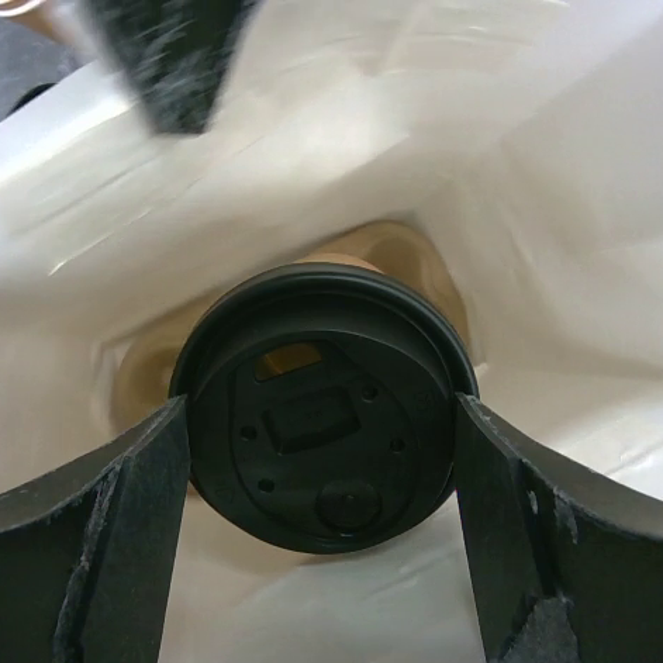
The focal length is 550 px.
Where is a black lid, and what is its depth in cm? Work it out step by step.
Position in the image: (324, 456)
Opposite edges: (284, 547), (353, 268)
Size in the image = sqrt((353 - 284)^2 + (547 - 268)^2) = 287 px
True size: about 8.2 cm
Depth = focal length * true size / size in the image = 550 * 8.2 / 287 = 15.7 cm
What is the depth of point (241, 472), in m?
0.15
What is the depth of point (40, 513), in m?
0.07
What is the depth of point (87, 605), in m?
0.08
